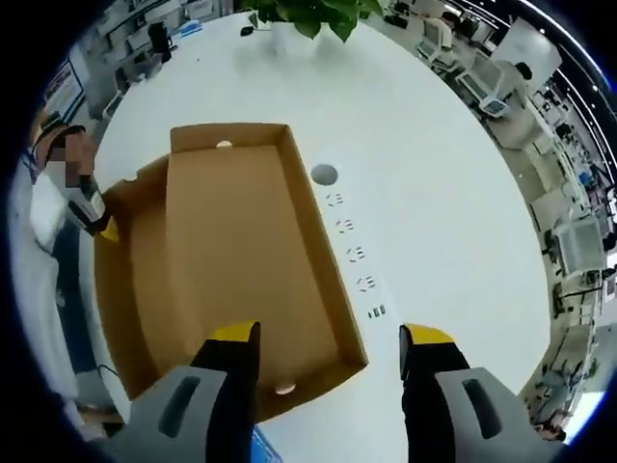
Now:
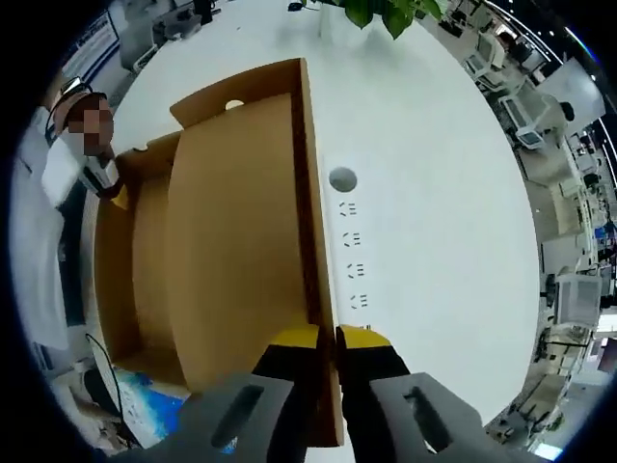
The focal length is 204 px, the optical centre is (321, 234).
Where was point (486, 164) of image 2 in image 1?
[455, 135]
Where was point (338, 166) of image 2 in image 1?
[318, 164]
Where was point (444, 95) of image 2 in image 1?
[401, 82]
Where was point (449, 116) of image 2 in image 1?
[410, 99]
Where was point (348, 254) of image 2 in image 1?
[344, 240]
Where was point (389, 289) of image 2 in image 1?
[393, 266]
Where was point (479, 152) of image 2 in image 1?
[446, 126]
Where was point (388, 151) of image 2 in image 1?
[360, 142]
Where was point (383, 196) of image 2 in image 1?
[364, 181]
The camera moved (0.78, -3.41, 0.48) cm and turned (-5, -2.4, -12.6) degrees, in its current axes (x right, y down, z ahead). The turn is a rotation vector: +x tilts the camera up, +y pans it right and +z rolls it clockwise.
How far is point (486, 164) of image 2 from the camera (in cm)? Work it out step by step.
In image 1: (455, 135)
Lens distortion: too large to triangulate
Estimated depth: about 35.2 cm
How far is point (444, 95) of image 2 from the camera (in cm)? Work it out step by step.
In image 1: (401, 82)
Lens distortion: too large to triangulate
Estimated depth: about 37.8 cm
